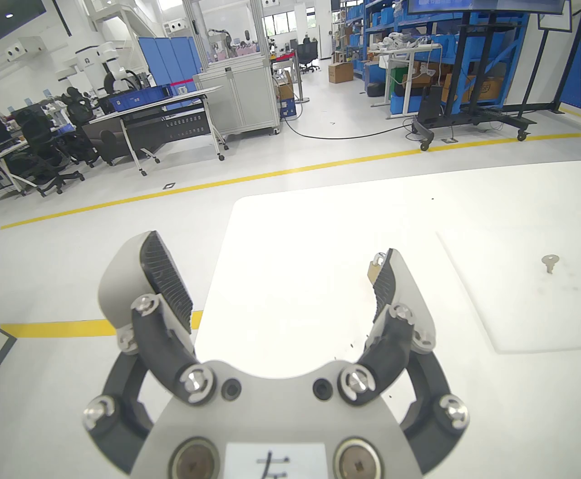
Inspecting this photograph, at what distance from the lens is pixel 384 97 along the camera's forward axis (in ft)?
10.145

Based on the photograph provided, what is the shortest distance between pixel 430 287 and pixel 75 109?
170.44 inches

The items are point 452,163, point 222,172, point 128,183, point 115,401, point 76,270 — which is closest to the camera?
point 115,401

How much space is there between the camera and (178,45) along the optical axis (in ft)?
9.432

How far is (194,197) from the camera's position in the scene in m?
1.987

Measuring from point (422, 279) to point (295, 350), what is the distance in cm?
20.0

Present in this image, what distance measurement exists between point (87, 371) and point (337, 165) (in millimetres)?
2189

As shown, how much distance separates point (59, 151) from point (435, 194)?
187.11 inches

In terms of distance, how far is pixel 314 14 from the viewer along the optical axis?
16.386 ft

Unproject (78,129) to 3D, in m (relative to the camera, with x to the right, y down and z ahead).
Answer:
(-2.985, -1.619, 2.954)

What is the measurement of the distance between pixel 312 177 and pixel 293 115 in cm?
186.4

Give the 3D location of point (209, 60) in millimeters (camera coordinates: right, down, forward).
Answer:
(-855, -2093, 2416)

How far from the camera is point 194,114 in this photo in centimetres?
239.8

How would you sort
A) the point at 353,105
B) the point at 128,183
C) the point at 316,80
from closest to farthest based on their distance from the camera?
the point at 128,183
the point at 353,105
the point at 316,80

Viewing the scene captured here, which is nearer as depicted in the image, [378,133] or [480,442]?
[480,442]

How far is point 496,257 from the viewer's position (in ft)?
0.985

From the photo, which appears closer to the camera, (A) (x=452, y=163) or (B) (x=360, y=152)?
(A) (x=452, y=163)

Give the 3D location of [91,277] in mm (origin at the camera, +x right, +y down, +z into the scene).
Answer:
(-1339, 258, 1454)

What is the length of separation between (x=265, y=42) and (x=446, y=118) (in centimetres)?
200.7

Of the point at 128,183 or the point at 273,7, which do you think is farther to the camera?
the point at 273,7

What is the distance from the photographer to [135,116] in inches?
93.58

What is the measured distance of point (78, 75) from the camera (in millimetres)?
2672

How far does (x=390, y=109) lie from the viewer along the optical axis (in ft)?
8.425
